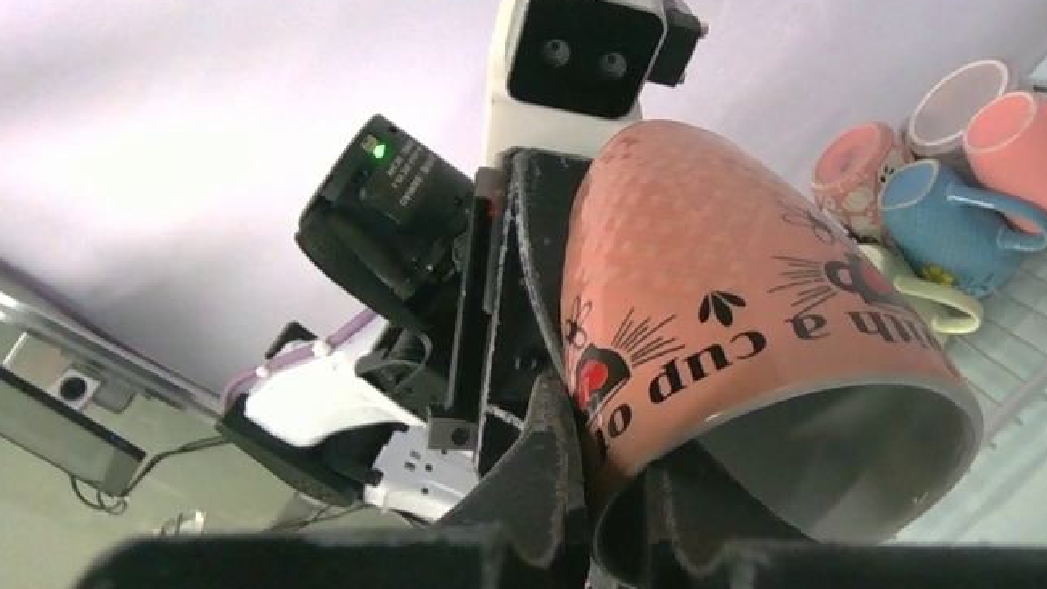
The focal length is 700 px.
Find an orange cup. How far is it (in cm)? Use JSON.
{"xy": [750, 345], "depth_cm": 10.4}
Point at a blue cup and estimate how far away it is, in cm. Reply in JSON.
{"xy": [964, 248], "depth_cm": 53.8}
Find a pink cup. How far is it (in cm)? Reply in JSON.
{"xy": [1034, 150], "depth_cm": 48.6}
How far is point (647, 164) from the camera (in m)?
0.145
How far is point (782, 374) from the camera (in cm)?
9.9
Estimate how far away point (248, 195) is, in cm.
72.3
